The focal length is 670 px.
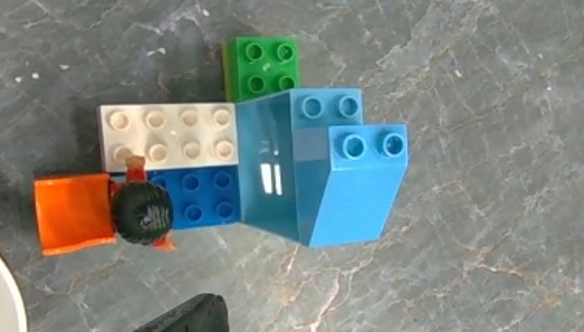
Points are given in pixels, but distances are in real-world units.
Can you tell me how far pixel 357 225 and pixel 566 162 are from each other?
0.893ft

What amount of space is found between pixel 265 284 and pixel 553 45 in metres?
0.265

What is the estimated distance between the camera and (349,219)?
0.872ft

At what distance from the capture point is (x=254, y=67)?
35.1 centimetres

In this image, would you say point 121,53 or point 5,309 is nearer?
point 5,309

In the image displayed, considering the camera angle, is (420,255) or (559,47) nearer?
(420,255)

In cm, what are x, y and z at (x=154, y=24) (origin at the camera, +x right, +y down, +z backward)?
(-6.8, -7.2, -37.3)

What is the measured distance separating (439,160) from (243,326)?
16.3 centimetres

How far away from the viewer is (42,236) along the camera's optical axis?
31.0 cm

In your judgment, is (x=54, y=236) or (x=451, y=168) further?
(x=451, y=168)

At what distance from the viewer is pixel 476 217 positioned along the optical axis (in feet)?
1.468

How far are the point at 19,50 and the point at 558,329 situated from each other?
39.4 cm

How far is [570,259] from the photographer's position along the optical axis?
47.9cm

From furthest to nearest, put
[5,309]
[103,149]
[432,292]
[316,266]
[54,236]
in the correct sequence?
[432,292] > [316,266] > [103,149] > [54,236] > [5,309]

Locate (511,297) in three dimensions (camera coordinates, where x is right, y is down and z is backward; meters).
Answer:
(0.158, 0.094, -0.460)

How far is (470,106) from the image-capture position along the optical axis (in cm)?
44.2

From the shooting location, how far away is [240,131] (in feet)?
1.161

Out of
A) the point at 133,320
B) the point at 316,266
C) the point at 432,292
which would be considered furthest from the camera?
the point at 432,292

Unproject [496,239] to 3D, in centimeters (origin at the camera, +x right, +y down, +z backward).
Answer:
(14.4, 5.1, -45.4)

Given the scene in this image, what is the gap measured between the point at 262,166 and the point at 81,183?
0.080 metres

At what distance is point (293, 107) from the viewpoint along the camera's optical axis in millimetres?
277

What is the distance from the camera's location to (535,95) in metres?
0.461

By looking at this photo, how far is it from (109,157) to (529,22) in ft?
0.964
